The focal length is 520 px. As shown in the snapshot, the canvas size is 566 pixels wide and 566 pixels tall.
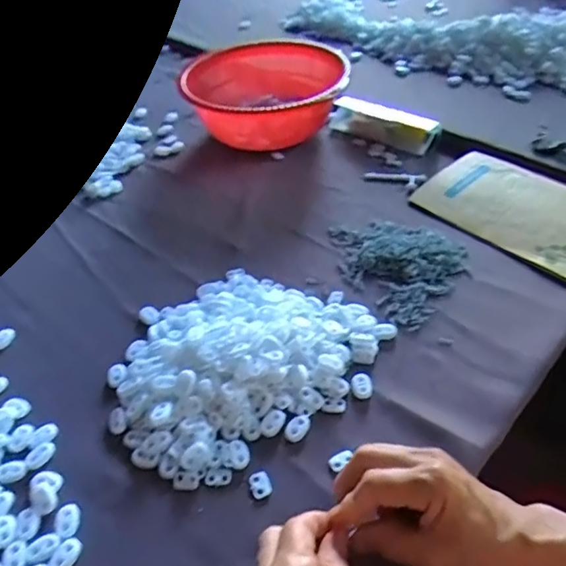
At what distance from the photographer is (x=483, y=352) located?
464mm

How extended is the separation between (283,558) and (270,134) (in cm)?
57.7

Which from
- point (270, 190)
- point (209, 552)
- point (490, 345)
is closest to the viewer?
point (209, 552)

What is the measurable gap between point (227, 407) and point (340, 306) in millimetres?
150

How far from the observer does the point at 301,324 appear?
0.472m

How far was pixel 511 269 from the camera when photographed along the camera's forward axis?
54.0cm

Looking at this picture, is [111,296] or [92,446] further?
[111,296]

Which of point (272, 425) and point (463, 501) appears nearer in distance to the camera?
point (463, 501)

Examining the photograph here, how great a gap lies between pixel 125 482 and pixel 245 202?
1.232 ft

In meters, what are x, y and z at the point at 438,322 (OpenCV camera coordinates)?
(0.146, 0.037, 0.488)

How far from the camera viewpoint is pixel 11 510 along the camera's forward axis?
1.250 feet

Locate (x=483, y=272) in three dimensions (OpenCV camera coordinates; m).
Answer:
(0.209, -0.011, 0.540)

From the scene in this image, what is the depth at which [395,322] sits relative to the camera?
0.490 meters

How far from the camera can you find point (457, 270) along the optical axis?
541 mm

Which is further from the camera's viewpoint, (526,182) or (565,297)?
(526,182)

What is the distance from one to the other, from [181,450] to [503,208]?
1.436 feet

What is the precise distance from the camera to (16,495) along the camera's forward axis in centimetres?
38.9

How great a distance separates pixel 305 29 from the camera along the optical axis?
1.110 meters

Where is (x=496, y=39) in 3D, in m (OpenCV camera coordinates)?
(0.358, -0.408, 0.871)

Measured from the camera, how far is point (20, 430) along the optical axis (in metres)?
0.426

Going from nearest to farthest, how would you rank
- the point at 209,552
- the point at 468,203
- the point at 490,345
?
1. the point at 209,552
2. the point at 490,345
3. the point at 468,203

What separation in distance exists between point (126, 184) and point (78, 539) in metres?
0.473

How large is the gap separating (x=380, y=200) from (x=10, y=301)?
0.430m
